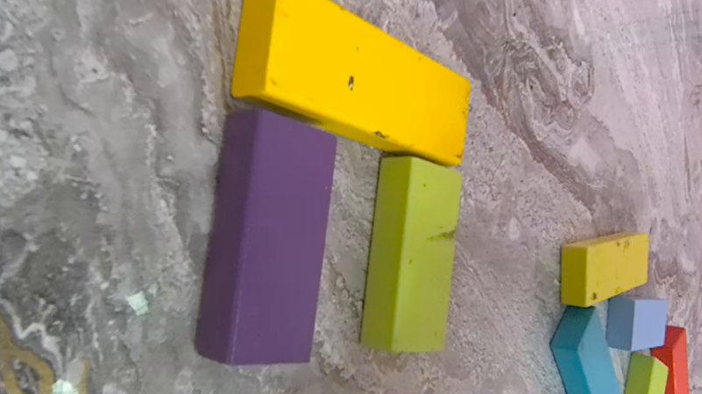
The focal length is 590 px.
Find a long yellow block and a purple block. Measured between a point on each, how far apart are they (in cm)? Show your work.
Long yellow block: at (317, 62), depth ≈ 15.9 cm
Purple block: at (265, 259), depth ≈ 15.1 cm
Difference in the image plane ≈ 5.1 cm
Depth difference = 15.9 - 15.1 = 0.8 cm
Straight-line distance = sqrt(difference in the image plane^2 + depth difference^2) = sqrt(5.1^2 + 0.8^2) = 5.2 cm
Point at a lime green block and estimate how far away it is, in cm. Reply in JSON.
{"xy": [416, 212], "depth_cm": 19.4}
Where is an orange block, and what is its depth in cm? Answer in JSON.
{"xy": [673, 355], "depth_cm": 40.5}
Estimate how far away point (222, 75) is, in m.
0.156
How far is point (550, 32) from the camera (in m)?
0.285
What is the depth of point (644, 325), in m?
0.357
